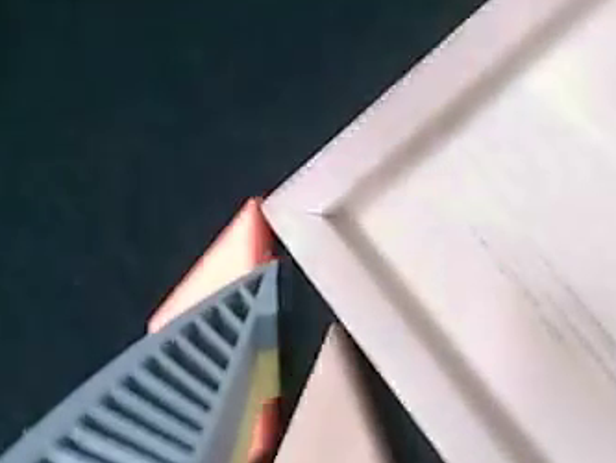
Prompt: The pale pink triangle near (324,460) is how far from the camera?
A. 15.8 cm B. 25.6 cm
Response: A

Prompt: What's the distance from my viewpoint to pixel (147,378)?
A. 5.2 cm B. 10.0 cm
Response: B

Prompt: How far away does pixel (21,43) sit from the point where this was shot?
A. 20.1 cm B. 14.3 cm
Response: A

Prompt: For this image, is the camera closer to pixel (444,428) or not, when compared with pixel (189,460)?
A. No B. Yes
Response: A

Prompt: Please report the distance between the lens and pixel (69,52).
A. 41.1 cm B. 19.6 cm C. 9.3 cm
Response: B

